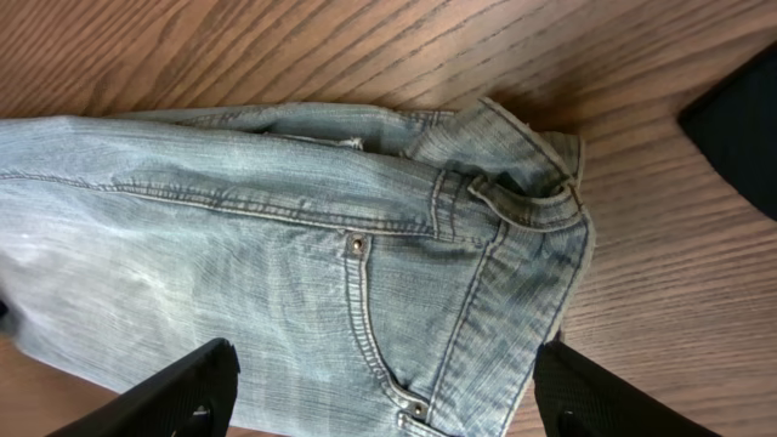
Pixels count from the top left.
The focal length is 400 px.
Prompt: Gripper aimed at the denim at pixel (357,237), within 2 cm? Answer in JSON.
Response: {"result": false}

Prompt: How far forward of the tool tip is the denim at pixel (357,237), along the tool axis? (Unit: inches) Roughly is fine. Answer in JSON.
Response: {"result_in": 5}

